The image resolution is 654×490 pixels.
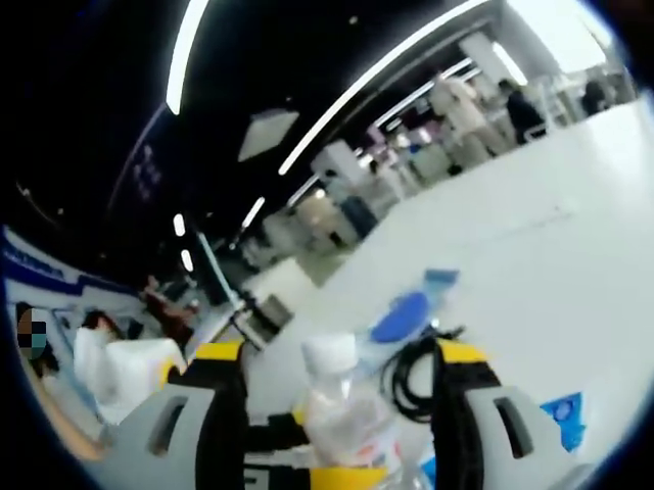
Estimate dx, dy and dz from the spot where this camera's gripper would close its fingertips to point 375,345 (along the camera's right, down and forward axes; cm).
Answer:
(4.8, 9.8, 18.8)

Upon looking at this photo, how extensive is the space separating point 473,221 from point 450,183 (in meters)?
0.48

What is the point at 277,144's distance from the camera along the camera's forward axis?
3.53 metres

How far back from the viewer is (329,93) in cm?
314.9

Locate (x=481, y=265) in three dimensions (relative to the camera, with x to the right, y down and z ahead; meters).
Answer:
(0.240, 0.029, 0.306)

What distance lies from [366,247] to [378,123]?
5060 mm

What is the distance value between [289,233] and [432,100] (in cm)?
410.1

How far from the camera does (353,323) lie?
1.414ft

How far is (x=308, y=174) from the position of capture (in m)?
4.92

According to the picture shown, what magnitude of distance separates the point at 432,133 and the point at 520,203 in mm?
3135

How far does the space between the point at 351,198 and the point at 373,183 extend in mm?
803

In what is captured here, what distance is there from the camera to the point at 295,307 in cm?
203.5

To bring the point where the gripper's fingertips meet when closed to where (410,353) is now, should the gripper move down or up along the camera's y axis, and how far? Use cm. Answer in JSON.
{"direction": "down", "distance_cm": 8.2}

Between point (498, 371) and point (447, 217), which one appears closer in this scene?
point (498, 371)

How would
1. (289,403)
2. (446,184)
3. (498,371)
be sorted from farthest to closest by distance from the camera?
(446,184) → (289,403) → (498,371)

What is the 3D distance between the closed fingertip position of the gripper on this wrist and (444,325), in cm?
20.2

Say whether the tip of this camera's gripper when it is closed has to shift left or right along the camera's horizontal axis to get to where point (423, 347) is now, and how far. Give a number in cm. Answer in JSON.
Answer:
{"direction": "right", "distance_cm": 9.8}

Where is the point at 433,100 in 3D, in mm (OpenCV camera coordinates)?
(1111, -1725, 1913)

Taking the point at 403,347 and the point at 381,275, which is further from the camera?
the point at 381,275

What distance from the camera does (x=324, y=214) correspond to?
16.146 feet

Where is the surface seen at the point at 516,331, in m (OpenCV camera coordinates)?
(0.200, 0.093, 0.169)

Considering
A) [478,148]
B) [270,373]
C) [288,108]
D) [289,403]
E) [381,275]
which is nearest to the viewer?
[289,403]

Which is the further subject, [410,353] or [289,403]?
[289,403]

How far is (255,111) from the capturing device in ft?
8.21

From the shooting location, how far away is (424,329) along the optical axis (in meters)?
0.27

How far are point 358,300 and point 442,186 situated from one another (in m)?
0.68

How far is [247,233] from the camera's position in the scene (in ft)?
16.12
